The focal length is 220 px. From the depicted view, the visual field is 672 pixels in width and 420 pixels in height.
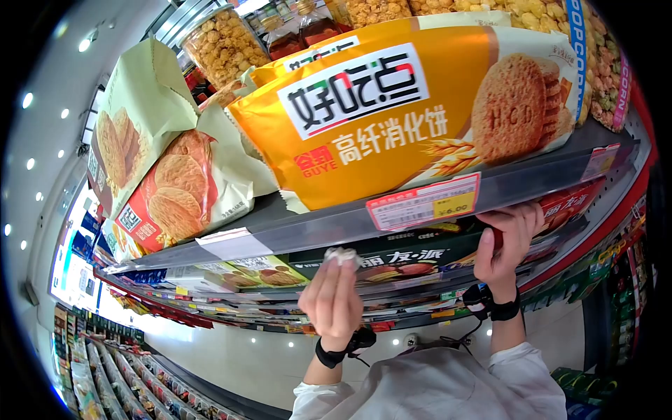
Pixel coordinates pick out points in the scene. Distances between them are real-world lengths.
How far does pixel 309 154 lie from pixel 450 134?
0.240 feet

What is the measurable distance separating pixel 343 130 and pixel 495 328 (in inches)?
14.76

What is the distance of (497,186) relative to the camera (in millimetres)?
113

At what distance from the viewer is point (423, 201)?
12.1 centimetres

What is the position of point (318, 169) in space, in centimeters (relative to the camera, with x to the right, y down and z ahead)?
(-0.9, -2.3, 11.1)

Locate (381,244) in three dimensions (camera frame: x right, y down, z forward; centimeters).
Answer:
(4.8, 3.1, 21.5)

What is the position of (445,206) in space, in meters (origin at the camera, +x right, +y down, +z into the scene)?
(0.071, -0.005, 0.125)

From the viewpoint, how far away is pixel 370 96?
0.082 metres

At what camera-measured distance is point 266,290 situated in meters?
0.360

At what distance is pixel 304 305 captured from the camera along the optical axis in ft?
0.691

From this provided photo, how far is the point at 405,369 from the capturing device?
359mm

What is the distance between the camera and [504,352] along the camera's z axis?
0.705 ft

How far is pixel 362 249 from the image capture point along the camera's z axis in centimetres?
21.9

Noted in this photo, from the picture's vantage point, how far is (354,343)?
305 millimetres

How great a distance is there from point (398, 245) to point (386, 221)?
3.37 inches

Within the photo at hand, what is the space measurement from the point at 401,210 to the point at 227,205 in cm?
14.1
